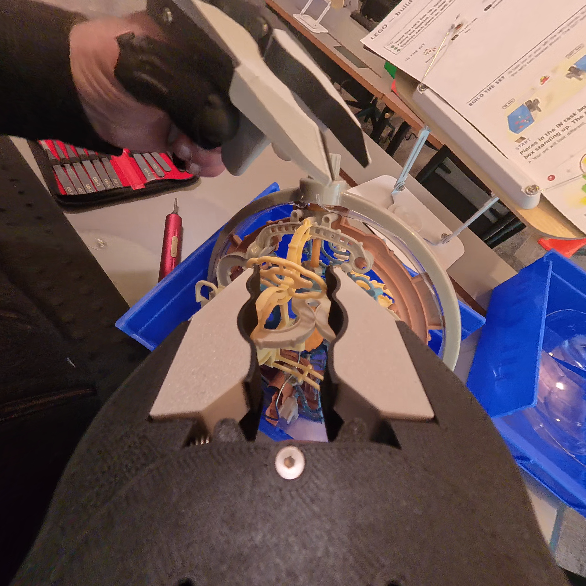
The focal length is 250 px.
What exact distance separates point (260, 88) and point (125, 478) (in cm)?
14.8

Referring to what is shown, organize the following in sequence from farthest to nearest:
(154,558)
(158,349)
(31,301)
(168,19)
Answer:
(31,301) → (168,19) → (158,349) → (154,558)

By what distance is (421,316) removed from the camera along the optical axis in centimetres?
16.3

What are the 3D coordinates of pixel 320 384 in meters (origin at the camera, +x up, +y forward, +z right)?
(-0.075, 0.200, 0.022)

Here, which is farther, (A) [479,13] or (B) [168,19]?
(A) [479,13]

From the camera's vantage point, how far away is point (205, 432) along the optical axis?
0.065 m

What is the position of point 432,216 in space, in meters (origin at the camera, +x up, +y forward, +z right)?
(0.155, 0.497, 0.281)

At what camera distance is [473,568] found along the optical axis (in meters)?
0.038

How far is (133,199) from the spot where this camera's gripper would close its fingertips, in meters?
0.312

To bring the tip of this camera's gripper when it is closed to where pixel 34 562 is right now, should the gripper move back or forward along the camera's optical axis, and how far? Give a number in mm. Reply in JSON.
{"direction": "back", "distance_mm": 112}

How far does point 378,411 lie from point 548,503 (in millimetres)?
436

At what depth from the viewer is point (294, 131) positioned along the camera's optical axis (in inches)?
4.70

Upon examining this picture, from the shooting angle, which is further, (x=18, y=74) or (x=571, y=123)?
(x=571, y=123)

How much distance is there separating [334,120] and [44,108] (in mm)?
181

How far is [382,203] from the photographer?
47.5 cm

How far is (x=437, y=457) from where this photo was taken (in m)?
0.054

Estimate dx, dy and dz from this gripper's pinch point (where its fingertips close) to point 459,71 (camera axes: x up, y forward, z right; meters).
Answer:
(0.261, 0.154, 0.207)

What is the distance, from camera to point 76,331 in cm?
23.3

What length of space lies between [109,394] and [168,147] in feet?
0.697

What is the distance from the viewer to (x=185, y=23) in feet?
0.354

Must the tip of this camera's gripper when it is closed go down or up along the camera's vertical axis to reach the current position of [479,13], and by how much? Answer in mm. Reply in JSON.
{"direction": "up", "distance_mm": 337}

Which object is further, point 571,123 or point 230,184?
point 230,184

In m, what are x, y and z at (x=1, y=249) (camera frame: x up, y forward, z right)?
(0.044, 0.247, -0.294)

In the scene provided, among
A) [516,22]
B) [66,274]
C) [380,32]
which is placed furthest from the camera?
[380,32]

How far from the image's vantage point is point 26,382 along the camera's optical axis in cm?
13.5

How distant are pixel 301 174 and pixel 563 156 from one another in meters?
0.346

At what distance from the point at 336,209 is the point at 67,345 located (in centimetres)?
26.4
